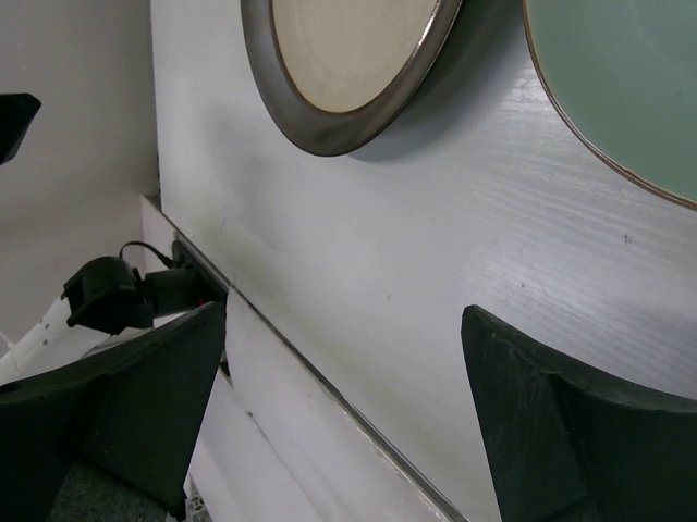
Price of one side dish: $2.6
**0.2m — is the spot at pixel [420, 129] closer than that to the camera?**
no

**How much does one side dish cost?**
One side dish costs $2.6.

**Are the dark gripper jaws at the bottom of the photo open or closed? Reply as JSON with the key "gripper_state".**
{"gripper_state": "open"}

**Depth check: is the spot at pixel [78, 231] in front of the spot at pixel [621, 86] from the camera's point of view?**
no

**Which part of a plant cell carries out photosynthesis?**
The chloroplast

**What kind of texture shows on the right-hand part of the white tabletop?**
It has fine, streaky lines that look like wood grain.

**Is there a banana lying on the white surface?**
No, there is no banana on the white surface.

